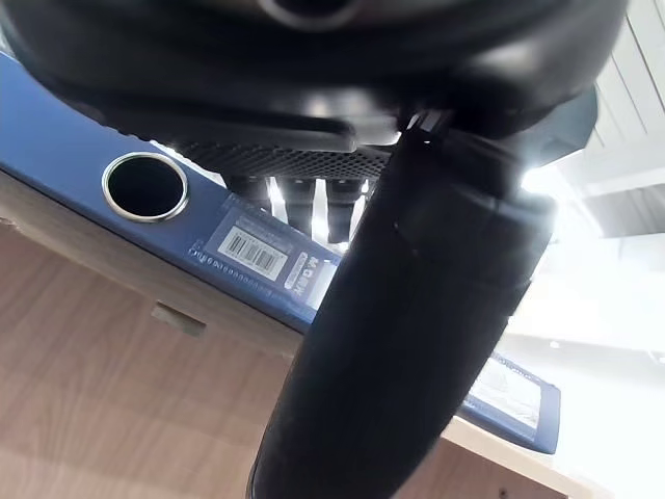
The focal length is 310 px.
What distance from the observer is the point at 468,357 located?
5.5 cm

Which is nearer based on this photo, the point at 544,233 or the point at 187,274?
the point at 544,233

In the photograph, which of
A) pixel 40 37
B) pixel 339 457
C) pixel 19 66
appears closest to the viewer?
pixel 40 37

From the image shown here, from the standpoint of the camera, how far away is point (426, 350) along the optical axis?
0.054 m

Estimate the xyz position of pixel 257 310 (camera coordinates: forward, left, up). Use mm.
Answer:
(99, 28, -14)

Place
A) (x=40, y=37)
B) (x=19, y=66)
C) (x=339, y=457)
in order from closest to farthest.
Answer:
1. (x=40, y=37)
2. (x=339, y=457)
3. (x=19, y=66)

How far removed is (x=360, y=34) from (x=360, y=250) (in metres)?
0.031

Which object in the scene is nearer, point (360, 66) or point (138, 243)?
point (360, 66)

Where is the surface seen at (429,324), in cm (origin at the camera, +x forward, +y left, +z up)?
(5.3, -1.4, -1.0)

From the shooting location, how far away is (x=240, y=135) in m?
0.053

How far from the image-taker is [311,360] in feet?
0.205

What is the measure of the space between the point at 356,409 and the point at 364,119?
52 mm

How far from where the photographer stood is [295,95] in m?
0.045

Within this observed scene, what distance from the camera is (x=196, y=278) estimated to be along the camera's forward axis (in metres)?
0.095

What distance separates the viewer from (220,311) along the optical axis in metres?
0.109

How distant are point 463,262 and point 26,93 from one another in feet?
0.418

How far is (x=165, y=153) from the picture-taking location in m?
0.093

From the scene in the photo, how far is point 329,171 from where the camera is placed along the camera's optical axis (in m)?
0.086

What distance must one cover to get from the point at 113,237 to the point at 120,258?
0.049 ft

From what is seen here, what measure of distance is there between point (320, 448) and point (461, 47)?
2.81 inches

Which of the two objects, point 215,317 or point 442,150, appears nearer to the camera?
point 442,150

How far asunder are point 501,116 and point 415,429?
0.183ft

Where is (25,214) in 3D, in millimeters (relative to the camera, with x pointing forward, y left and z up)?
(103, 106, 17)
